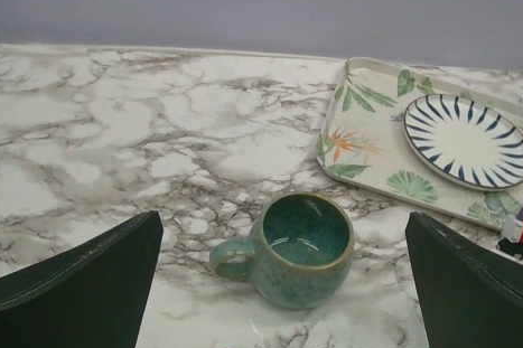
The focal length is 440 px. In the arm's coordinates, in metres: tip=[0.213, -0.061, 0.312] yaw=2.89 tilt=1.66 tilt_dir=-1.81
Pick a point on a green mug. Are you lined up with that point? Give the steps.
Green mug: at (313, 228)
Spot straight below the gripper: below the picture
Offset right in the picture ≈ 0.066 m
Offset up in the picture ≈ 0.199 m
Picture right, in the arm's axes = (cos(yaw), sin(yaw)) = (cos(2.89), sin(2.89)) = (-0.969, 0.249)
Picture up, in the arm's axes = (-sin(yaw), cos(yaw)) = (-0.249, -0.969)
Move = offset right × picture right + offset up × picture up = 0.066 × (-0.969, 0.249) + 0.199 × (-0.249, -0.969) = (-0.114, -0.176) m
New position = tip + move = (0.213, -0.061) + (-0.114, -0.176) = (0.099, -0.237) m
Distance to move = √((-0.114)² + (-0.176)²) = 0.210 m
Lined up (within 0.02 m)? 0.210 ≥ 0.02, so no
